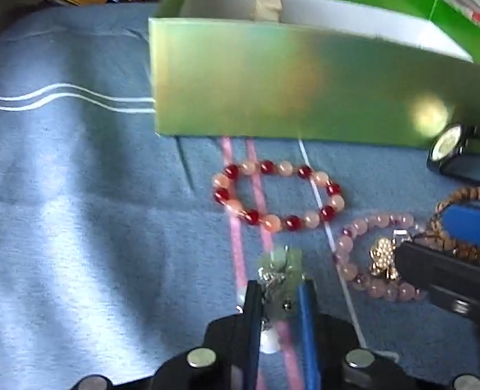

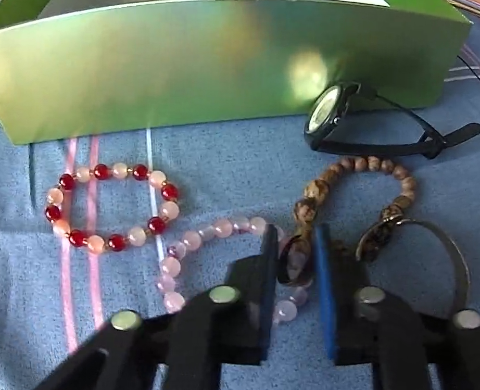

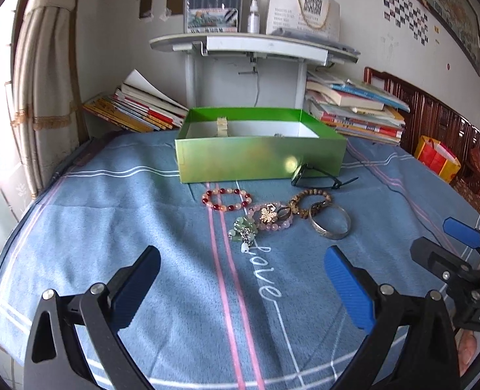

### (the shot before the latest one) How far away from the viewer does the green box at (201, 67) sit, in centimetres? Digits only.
13.8

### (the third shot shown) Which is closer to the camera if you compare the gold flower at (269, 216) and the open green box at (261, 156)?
gold flower

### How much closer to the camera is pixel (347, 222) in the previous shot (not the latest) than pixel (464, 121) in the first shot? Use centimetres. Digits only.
5.6

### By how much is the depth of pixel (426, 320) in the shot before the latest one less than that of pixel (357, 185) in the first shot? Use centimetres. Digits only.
12.3

